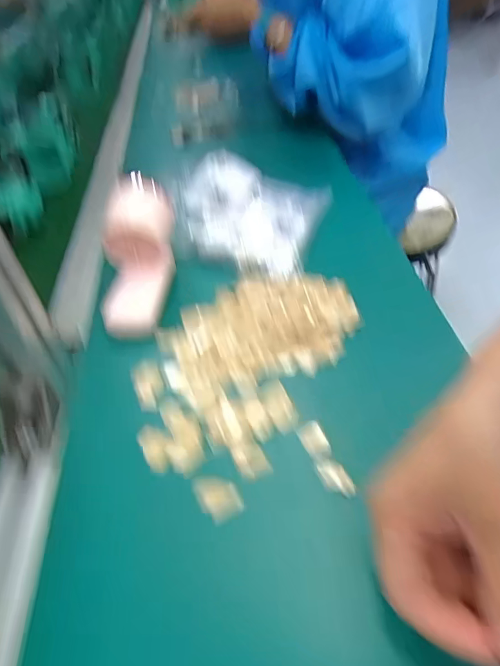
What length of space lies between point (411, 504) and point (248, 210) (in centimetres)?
33.4

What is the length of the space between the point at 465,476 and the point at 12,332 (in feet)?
0.913

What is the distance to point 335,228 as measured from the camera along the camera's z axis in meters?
0.878

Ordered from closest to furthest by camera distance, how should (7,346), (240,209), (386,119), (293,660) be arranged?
(7,346) < (240,209) < (293,660) < (386,119)

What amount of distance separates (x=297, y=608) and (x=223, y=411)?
408 millimetres

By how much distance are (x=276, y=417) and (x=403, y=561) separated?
135 mm

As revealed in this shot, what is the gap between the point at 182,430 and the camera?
0.330 m

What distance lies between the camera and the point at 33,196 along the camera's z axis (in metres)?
0.604

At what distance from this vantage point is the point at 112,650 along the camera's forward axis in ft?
1.809

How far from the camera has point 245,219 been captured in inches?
18.69

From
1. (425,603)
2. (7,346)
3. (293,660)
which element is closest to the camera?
(425,603)

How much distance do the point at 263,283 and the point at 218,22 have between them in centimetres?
53.4

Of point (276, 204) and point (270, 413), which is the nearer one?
point (270, 413)

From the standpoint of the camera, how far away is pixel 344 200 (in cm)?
81.8

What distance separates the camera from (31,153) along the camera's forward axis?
0.649 m

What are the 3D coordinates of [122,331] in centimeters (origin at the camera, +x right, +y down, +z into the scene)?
(-10.8, -0.1, 40.6)

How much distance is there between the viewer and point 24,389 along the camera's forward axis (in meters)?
0.337

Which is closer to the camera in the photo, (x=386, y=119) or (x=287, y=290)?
(x=287, y=290)

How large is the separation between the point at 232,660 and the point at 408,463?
50.1 centimetres

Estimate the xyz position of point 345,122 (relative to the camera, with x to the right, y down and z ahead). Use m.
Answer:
(0.132, -0.292, 0.667)

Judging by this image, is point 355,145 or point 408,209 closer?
point 355,145

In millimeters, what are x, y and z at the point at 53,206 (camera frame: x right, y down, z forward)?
(-274, -177, 670)

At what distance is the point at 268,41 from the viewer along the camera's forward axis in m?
0.662
